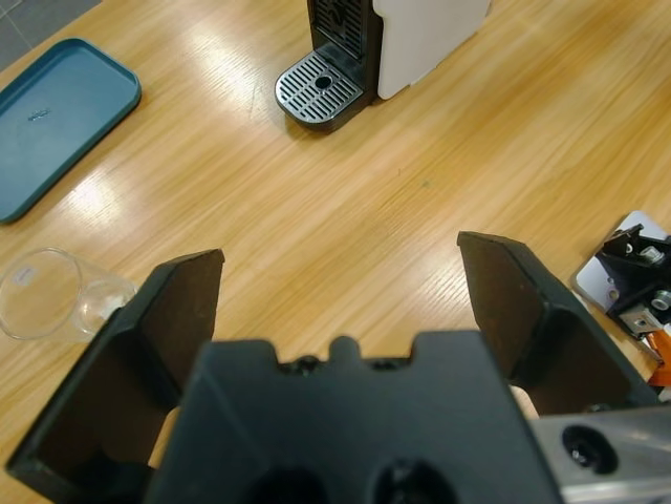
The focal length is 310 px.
**Which is closer to where the photo was taken from, the spot at pixel 245,275 or the spot at pixel 535,69?
A. the spot at pixel 535,69
B. the spot at pixel 245,275**
B. the spot at pixel 245,275

**Depth comparison between the spot at pixel 647,276 and the spot at pixel 153,232: which is farther?
A. the spot at pixel 647,276
B. the spot at pixel 153,232**
B. the spot at pixel 153,232

**How far is the spot at pixel 480,148 from me, looking through this camera?
A. 0.346 m
B. 0.178 m
C. 0.671 m**
A. 0.346 m

**Estimate depth: the spot at pixel 408,260.
A. 0.647 m
B. 0.314 m
C. 1.332 m
D. 2.744 m**
B. 0.314 m

**Does the spot at pixel 342,282 fall at a range of less than 0.1 m from the camera?
A. No
B. Yes**
A. No

**If I drew a straight line from the spot at pixel 647,276 to the spot at pixel 408,260, how long would it be?
A. 0.207 m
B. 0.098 m**
A. 0.207 m

